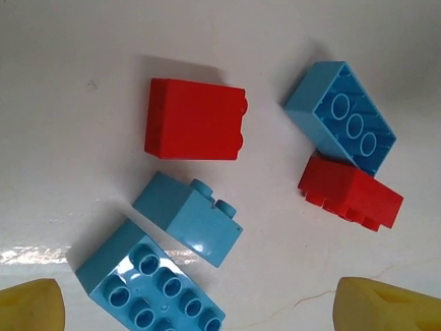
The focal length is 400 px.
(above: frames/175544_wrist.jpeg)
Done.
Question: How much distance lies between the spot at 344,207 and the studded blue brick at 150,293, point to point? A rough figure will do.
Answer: roughly 103 mm

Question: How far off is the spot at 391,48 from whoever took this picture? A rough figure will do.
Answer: roughly 247 mm

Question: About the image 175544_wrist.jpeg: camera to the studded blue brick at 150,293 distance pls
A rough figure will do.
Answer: roughly 163 mm

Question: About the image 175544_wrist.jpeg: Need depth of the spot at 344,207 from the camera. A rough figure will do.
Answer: roughly 203 mm

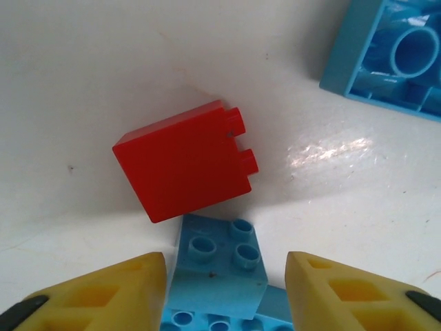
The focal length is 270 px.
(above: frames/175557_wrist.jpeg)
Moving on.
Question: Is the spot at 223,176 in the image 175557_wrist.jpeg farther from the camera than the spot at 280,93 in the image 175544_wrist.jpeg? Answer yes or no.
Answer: no

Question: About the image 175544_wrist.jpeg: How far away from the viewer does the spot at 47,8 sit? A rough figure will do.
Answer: roughly 136 mm

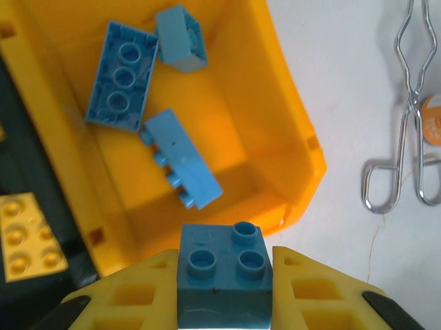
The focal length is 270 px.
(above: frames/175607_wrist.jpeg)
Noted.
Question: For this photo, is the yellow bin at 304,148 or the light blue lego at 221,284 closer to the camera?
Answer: the light blue lego

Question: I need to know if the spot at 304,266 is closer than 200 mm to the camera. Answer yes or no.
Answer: yes

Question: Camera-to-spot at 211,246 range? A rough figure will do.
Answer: roughly 92 mm

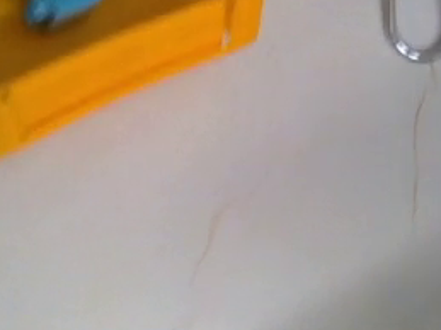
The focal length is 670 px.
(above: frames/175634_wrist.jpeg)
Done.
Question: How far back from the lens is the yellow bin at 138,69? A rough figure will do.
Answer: roughly 247 mm

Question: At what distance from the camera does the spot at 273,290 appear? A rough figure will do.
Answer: roughly 301 mm

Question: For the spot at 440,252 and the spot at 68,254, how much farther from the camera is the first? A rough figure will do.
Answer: roughly 69 mm

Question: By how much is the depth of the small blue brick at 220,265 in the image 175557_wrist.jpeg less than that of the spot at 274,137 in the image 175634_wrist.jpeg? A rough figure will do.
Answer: 216 mm

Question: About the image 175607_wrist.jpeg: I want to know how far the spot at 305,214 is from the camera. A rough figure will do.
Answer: roughly 231 mm

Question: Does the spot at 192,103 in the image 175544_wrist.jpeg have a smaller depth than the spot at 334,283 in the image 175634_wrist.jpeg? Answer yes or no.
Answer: yes

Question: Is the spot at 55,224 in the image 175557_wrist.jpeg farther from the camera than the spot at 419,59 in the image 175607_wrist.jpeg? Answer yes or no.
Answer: no

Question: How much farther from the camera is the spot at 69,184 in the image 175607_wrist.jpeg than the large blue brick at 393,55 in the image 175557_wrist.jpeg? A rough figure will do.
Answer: 36 mm

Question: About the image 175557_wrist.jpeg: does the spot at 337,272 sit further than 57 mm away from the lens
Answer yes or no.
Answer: yes

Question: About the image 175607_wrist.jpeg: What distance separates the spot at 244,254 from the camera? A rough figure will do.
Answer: roughly 84 mm

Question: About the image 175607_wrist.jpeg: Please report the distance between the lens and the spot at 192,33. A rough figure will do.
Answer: roughly 177 mm

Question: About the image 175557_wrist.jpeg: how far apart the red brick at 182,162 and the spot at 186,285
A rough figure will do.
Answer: roughly 41 mm

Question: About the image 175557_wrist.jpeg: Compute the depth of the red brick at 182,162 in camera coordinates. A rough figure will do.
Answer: roughly 89 mm

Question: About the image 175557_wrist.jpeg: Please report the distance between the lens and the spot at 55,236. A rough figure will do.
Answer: roughly 117 mm

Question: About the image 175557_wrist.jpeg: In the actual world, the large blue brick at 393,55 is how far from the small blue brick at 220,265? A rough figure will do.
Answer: roughly 81 mm

